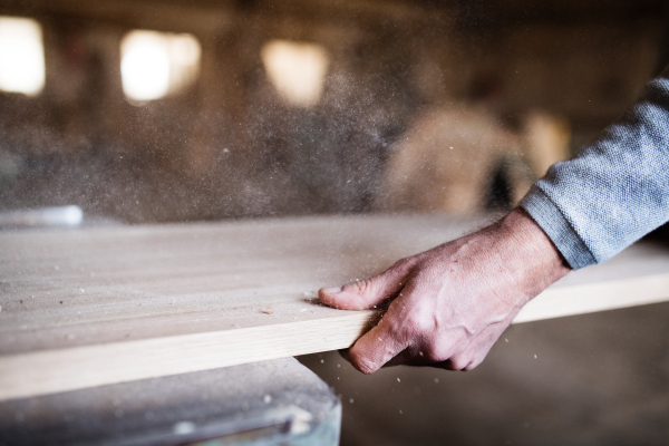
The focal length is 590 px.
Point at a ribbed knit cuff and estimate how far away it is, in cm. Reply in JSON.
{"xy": [556, 229], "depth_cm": 46.6}
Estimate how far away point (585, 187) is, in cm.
46.6
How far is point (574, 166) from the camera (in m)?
0.474
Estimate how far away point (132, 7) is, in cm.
63.4
